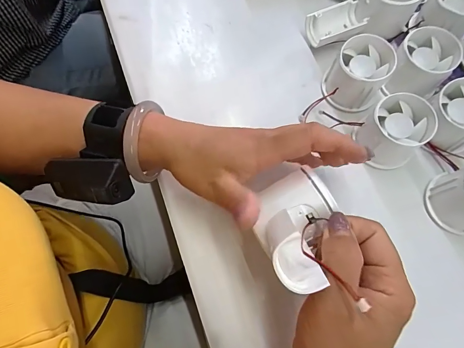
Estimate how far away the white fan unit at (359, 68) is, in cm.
30.5
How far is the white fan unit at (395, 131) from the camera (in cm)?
28.5
